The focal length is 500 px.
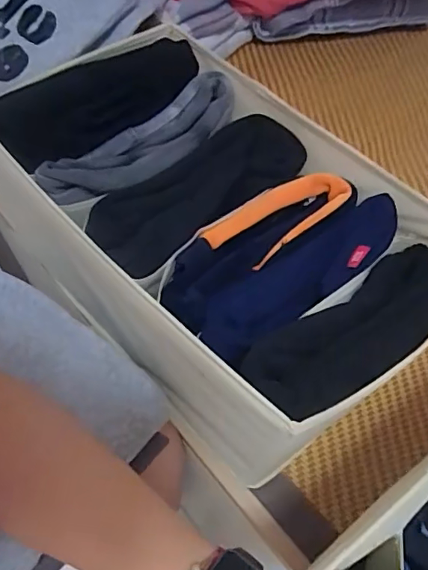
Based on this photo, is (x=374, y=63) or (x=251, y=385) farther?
(x=374, y=63)

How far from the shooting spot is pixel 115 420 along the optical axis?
0.39 meters

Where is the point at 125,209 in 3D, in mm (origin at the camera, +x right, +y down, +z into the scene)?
(-82, -68, 453)

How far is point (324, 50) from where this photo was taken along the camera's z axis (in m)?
0.90

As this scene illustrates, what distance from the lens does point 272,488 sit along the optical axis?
1.569 feet

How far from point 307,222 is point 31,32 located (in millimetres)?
396

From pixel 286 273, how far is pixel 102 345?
16.7cm

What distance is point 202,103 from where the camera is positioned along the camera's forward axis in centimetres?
50.1

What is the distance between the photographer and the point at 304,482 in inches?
18.91

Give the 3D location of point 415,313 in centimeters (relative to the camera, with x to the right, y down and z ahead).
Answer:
(15.3, 2.2, 38.4)

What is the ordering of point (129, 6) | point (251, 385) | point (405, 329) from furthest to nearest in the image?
1. point (129, 6)
2. point (405, 329)
3. point (251, 385)

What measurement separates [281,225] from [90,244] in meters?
0.17

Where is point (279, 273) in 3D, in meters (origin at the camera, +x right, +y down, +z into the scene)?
(0.055, -0.009, 0.422)

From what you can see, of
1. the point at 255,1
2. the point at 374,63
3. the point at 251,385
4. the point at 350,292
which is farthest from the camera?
the point at 374,63

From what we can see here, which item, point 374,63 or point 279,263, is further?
point 374,63

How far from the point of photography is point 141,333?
16.74 inches

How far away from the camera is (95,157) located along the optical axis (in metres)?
0.47

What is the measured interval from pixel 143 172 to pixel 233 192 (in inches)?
3.50

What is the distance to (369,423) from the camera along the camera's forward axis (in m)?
0.52

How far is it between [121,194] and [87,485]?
0.893 ft

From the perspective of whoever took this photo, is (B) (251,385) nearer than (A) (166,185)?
Yes

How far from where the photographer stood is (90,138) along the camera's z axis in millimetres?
473

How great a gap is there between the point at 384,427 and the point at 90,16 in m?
0.57
